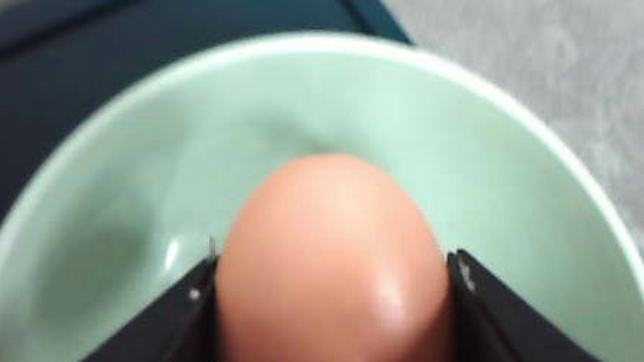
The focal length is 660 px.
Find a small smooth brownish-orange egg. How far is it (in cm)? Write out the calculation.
Location: (333, 301)
Endpoints: (218, 309), (449, 309)
Span in the image = 449 - 218 = 231 px
Real span ≈ 3.8 cm
Distance from the camera = focal length * real span / span in the image = 660 * 3.8 / 231 = 10.9 cm
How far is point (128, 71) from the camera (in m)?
0.198
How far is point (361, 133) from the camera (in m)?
0.164
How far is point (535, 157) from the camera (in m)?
0.149
